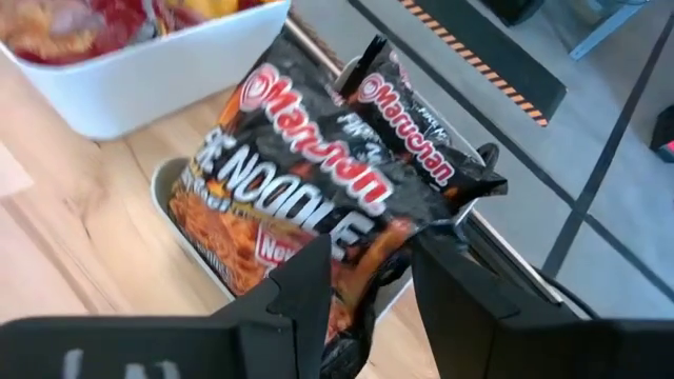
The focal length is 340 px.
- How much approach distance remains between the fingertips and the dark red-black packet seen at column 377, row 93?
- approximately 161 mm
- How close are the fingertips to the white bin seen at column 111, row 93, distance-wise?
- approximately 207 mm
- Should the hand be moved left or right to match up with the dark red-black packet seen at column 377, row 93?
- right
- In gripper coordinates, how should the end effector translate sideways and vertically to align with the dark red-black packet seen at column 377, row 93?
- right by 16 mm; up by 35 mm
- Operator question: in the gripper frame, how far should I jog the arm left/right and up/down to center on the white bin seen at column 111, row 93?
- left by 157 mm; up by 39 mm
